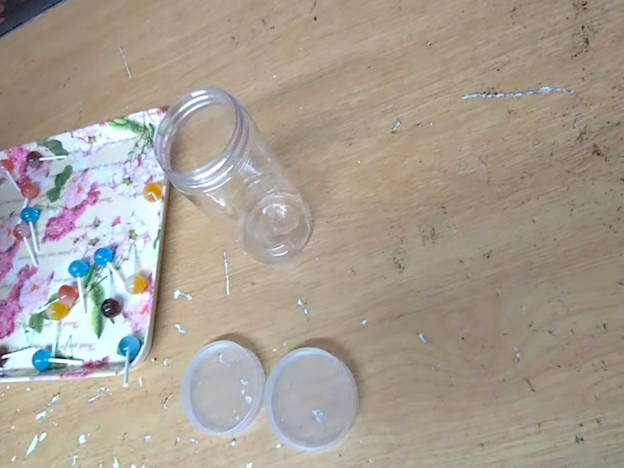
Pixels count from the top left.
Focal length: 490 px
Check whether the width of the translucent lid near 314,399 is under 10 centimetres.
Yes
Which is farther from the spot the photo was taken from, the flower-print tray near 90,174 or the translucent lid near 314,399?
flower-print tray
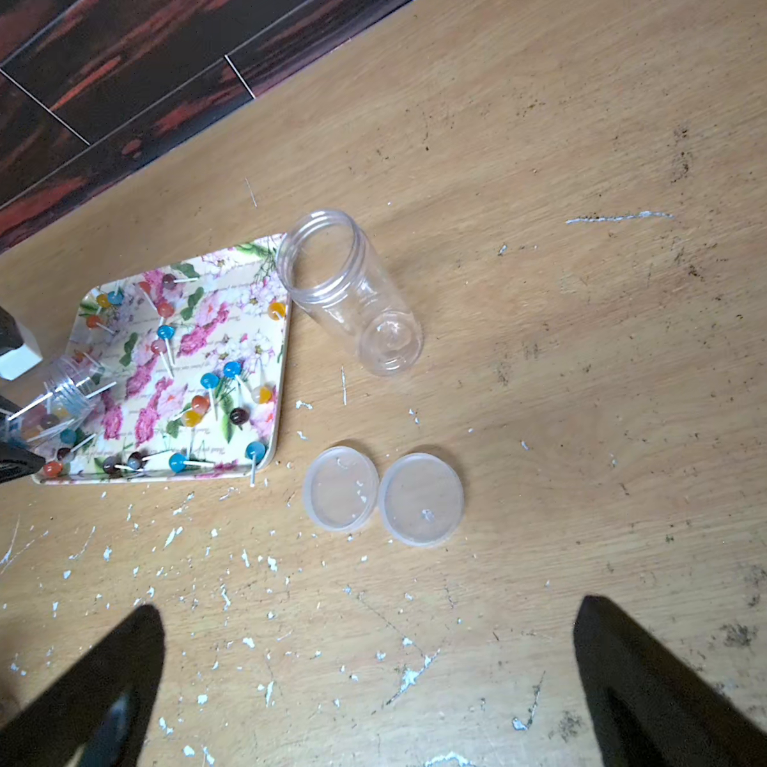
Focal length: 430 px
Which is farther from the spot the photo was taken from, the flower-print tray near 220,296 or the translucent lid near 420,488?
flower-print tray
